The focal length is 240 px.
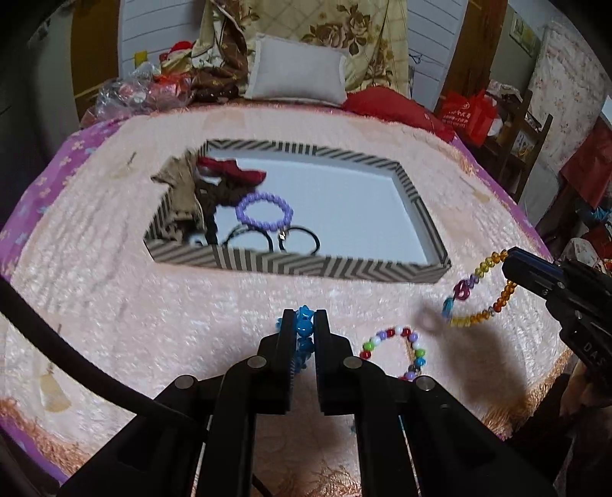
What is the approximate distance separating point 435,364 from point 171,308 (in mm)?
264

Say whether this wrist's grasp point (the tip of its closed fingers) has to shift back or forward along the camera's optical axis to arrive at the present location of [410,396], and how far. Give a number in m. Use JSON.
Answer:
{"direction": "back", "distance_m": 0.066}

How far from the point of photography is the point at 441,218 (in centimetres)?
34.6

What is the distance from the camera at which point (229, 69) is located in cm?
65.0

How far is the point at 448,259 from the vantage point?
0.235 metres

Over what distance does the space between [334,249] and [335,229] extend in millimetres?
34

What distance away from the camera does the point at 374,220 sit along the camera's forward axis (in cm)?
30.9

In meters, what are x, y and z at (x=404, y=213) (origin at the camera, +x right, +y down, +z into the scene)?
(0.150, -0.067, 0.331)

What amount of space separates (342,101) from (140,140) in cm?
74.9

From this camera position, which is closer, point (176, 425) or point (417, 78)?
point (176, 425)

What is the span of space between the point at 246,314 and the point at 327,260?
8.9 centimetres

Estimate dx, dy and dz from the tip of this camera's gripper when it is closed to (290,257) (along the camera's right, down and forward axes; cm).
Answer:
(-1.4, -3.5, 7.9)

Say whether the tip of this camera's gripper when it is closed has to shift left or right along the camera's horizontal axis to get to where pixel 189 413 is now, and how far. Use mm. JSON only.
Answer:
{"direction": "left", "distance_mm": 35}

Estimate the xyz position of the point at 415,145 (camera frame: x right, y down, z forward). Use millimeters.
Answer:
(302, -308, 544)

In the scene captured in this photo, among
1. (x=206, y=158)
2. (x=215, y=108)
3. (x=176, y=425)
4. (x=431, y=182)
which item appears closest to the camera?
(x=176, y=425)

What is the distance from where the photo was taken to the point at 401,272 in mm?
231

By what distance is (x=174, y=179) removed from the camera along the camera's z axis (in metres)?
0.242

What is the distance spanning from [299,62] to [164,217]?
0.904 meters

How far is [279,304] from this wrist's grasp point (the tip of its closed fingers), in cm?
9.0

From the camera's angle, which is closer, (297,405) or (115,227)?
(297,405)

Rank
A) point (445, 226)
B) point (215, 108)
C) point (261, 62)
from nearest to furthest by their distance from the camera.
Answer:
1. point (445, 226)
2. point (215, 108)
3. point (261, 62)

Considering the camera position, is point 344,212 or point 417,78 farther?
point 417,78

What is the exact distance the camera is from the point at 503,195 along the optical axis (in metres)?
0.514

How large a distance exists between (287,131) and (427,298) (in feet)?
1.430

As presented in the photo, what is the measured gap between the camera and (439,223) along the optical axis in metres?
0.337

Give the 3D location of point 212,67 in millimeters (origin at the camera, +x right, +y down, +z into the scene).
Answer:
(-356, -716, 620)

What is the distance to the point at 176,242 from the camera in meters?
0.195
